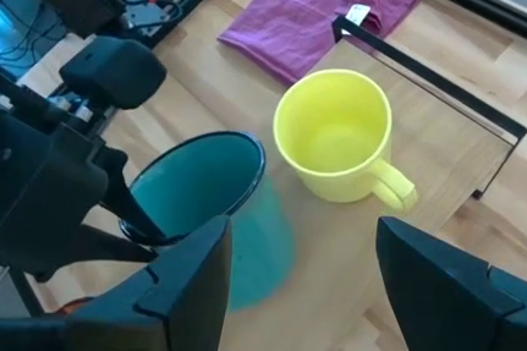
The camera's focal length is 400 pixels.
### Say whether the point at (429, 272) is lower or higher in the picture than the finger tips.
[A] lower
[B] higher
[A]

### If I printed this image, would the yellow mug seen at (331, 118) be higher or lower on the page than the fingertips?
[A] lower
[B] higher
[B]

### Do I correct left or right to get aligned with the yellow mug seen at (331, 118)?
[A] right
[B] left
[A]

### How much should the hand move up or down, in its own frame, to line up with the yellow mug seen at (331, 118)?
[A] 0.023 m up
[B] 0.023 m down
[B]

